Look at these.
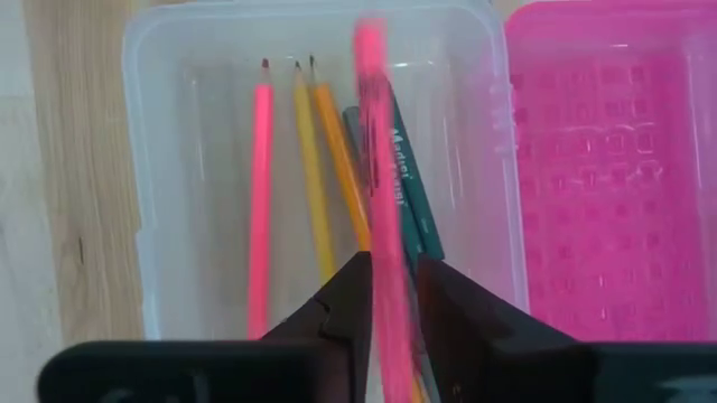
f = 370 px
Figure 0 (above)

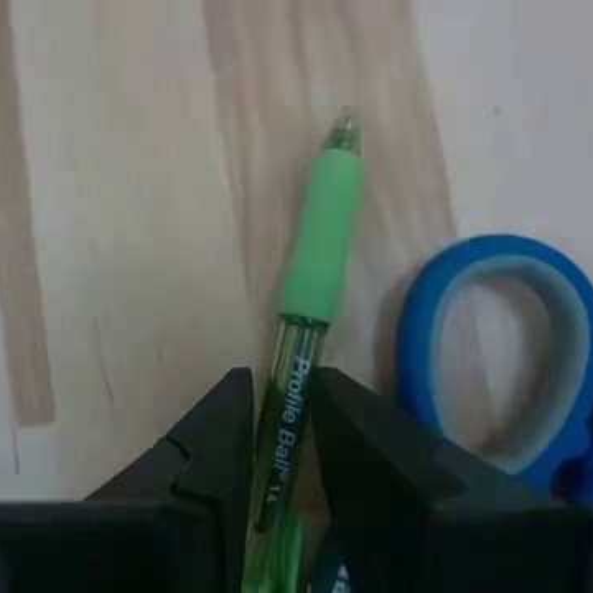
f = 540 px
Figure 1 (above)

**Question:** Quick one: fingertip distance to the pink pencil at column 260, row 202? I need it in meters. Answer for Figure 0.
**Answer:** ~0.067 m.

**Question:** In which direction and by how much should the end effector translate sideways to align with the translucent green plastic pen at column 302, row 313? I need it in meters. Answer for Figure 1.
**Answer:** Right 0.002 m.

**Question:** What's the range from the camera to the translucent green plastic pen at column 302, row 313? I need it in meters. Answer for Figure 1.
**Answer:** ~0.099 m.

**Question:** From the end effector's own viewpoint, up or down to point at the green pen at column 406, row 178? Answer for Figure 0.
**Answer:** Up.

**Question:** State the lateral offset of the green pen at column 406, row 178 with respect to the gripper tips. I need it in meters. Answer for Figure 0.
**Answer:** Right 0.009 m.

